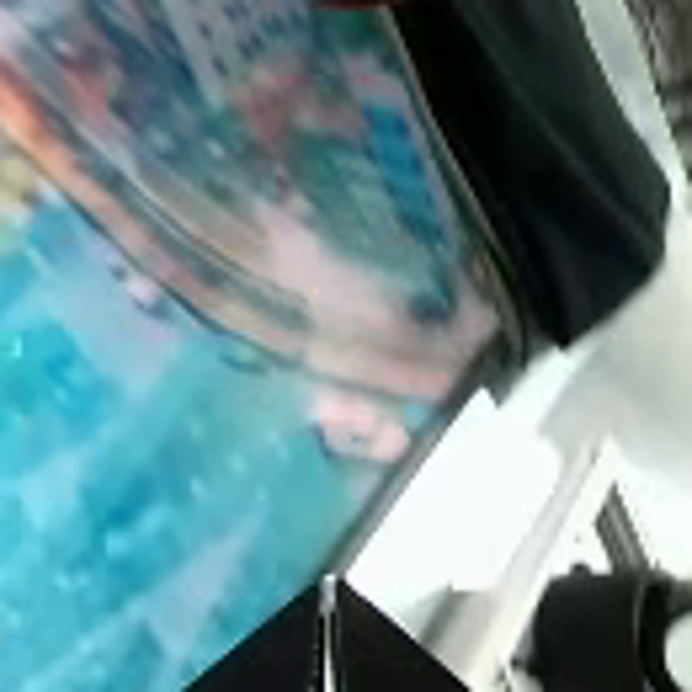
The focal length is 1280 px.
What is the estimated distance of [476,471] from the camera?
84.3cm

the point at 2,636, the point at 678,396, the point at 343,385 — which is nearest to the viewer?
the point at 2,636

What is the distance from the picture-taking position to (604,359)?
1024mm

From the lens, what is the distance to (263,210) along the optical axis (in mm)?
707

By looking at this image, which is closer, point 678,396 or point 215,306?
point 215,306

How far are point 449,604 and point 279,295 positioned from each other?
229 mm

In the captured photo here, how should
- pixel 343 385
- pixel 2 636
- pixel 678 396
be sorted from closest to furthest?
pixel 2 636 < pixel 343 385 < pixel 678 396

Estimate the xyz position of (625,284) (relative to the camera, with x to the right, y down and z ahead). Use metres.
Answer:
(0.194, -0.042, 0.898)

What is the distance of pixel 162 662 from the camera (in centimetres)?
59.1

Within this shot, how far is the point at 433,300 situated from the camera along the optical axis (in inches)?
32.74

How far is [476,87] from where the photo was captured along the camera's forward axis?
2.747 feet

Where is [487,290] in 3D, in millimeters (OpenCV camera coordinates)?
(96, -38, 879)

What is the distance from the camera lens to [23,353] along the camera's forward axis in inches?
21.92

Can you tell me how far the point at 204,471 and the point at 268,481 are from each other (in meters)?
0.049

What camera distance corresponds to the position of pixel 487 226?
0.864 meters

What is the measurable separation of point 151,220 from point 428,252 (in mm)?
248

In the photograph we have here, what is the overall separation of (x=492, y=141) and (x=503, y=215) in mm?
50

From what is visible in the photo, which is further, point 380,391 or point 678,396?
point 678,396

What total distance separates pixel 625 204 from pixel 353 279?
238 millimetres

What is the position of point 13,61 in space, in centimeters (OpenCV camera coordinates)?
(-14.9, -12.7, 57.8)

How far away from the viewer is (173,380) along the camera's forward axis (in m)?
0.629

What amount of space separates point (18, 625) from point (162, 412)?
0.133 m
